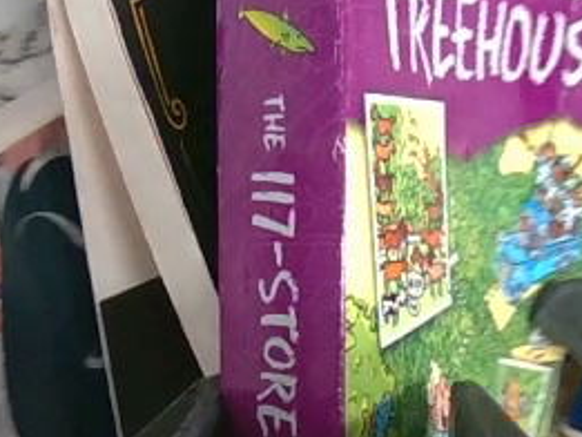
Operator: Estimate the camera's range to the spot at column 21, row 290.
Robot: ~16.2 cm
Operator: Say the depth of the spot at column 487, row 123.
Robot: ~17.5 cm
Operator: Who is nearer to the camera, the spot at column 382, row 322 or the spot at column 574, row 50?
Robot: the spot at column 382, row 322
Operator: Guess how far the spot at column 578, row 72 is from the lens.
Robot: ~20.5 cm
